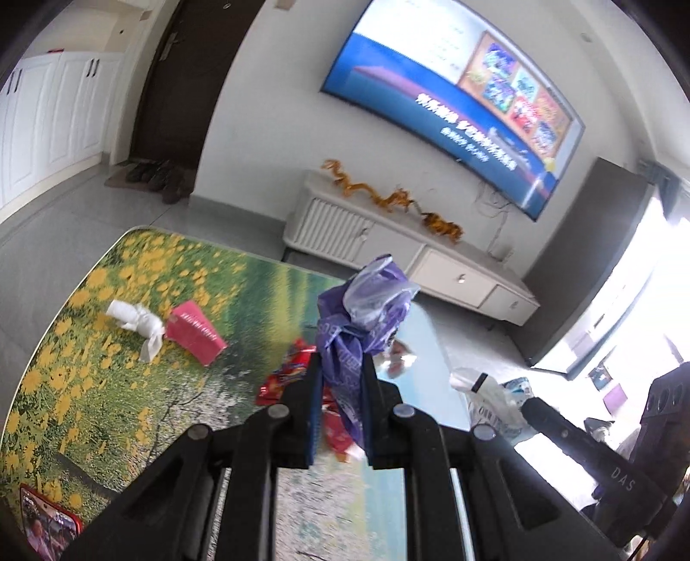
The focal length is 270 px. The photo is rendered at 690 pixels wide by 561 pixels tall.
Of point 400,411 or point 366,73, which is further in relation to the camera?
point 366,73

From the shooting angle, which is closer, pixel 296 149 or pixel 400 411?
pixel 400 411

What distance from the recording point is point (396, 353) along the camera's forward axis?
0.301m

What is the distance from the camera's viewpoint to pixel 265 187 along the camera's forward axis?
1.273 m

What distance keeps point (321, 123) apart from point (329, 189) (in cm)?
35.6

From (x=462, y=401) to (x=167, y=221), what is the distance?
1.437 m

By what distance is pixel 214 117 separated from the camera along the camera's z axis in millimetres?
1021

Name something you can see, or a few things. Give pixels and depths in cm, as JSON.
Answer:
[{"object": "knotted white tissue", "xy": [139, 325], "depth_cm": 21.2}, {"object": "pink packet", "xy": [196, 333], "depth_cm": 23.8}, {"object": "crumpled purple plastic wrapper", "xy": [367, 302], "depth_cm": 12.2}]

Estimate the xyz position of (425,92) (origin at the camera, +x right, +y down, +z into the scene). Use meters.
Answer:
(0.397, -0.936, 0.947)

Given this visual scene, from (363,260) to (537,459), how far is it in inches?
56.95

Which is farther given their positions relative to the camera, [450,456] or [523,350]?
[523,350]

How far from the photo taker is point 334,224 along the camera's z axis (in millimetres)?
1138

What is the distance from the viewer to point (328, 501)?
186mm

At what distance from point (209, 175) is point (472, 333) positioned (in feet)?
6.031

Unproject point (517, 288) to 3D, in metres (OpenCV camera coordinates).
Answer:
(1.172, -0.018, 1.482)

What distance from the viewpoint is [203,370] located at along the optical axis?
23.9 cm

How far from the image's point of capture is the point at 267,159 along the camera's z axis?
1.187 metres

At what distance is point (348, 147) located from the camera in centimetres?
116.8
